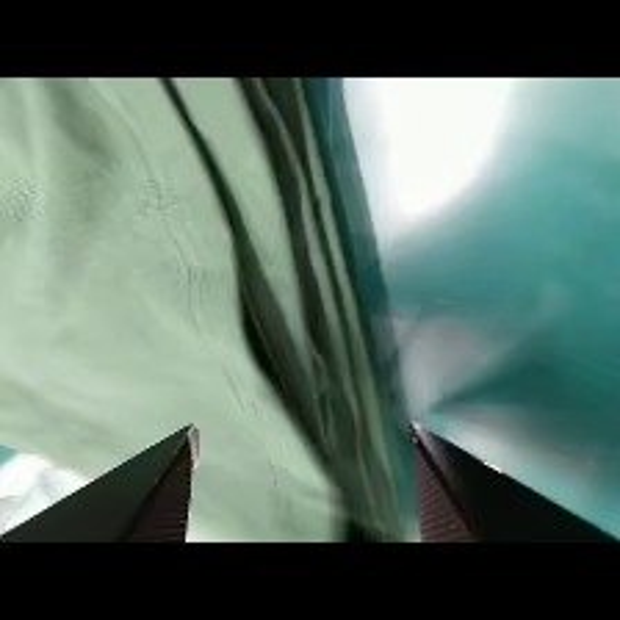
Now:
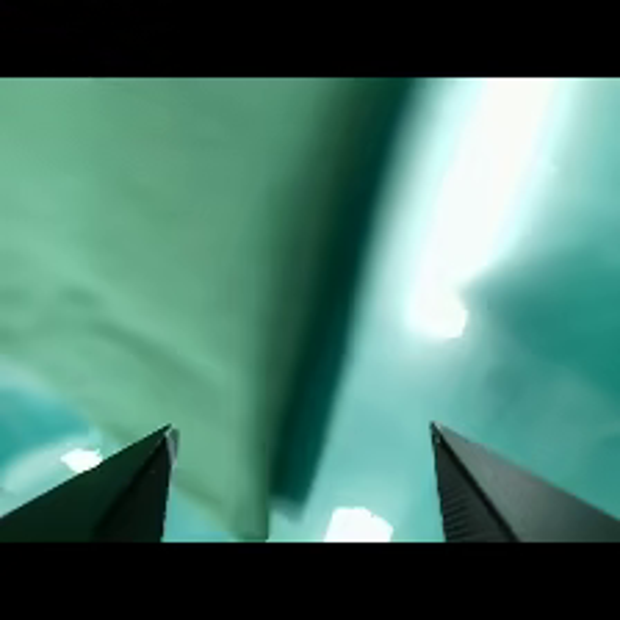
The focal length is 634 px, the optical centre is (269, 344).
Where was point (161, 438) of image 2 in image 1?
on the gripper
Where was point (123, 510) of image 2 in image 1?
on the gripper
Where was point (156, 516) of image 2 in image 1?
on the gripper
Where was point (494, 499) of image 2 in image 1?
on the gripper
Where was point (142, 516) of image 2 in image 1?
on the gripper
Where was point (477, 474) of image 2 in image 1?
on the gripper
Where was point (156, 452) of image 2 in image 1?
on the gripper
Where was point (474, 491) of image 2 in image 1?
on the gripper
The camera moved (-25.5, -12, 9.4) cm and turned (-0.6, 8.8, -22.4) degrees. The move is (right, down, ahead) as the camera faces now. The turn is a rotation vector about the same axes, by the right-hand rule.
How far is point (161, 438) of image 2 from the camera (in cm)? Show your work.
Match in image 1: it moves with the camera, so can't triangulate
Depth ≈ 15.7 cm
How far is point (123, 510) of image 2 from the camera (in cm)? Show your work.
Match in image 1: it moves with the camera, so can't triangulate
Depth ≈ 13.1 cm
